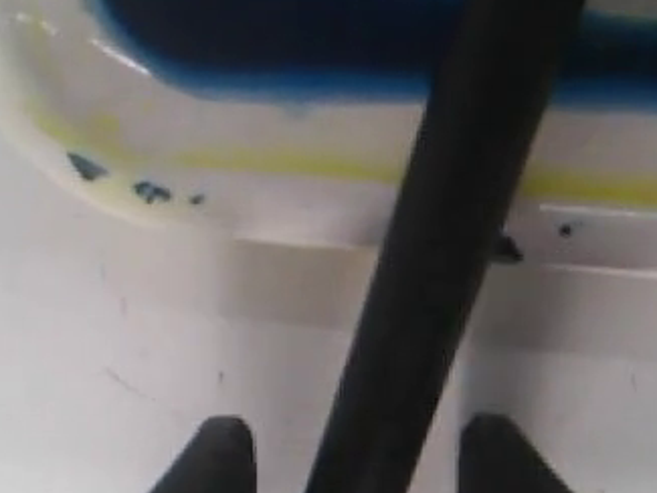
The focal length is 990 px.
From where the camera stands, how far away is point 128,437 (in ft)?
0.476

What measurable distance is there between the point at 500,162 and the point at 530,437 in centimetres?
4.1

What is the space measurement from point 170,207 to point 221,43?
0.82 inches

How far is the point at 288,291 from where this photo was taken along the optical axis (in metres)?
0.130

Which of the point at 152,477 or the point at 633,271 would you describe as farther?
the point at 152,477

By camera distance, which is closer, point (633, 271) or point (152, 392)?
point (633, 271)

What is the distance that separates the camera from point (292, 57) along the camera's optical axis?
0.118 metres

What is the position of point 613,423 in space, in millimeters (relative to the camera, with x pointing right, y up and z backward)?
(36, -22, -125)

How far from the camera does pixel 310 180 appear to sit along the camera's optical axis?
0.116m

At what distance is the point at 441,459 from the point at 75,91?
2.62 inches

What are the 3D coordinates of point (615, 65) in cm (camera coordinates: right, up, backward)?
(3.2, 2.0, -10.9)

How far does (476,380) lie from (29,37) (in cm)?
7.1

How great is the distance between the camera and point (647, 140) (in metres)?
0.108

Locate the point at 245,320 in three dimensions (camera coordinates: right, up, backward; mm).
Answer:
(-11, -10, -134)

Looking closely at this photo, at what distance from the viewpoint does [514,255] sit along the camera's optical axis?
4.28 inches

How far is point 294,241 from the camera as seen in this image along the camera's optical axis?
118mm

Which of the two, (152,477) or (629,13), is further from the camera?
(152,477)

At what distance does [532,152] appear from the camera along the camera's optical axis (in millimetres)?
110

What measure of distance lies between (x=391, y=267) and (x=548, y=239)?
18 millimetres

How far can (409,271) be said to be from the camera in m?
0.109

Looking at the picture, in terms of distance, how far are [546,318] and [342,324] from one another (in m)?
0.026
